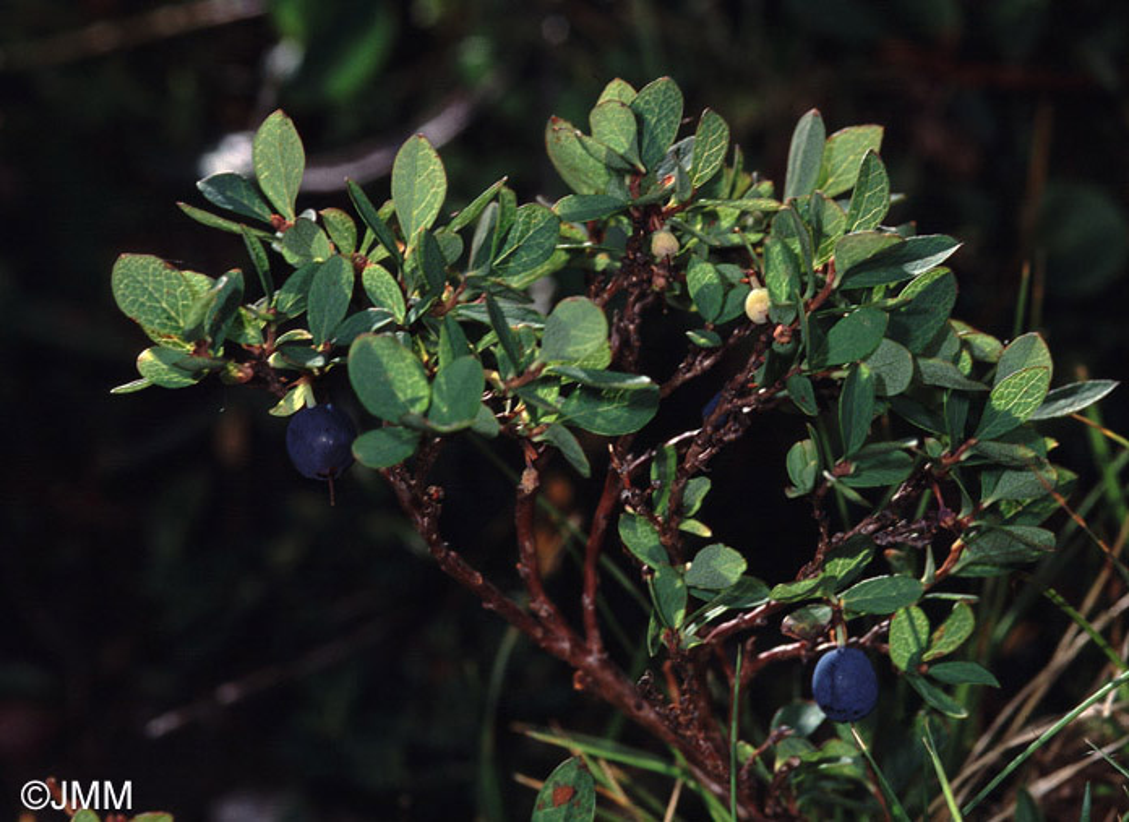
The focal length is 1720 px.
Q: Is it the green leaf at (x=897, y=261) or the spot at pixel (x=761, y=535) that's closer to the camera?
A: The green leaf at (x=897, y=261) is nearer the lens.
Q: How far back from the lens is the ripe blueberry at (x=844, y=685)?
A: Close to 20.2 centimeters.
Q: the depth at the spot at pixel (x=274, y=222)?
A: Approximately 20.3 centimeters.
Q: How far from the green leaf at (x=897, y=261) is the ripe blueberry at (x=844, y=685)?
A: Roughly 5.0 centimeters in a straight line.
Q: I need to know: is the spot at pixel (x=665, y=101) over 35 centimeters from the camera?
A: no
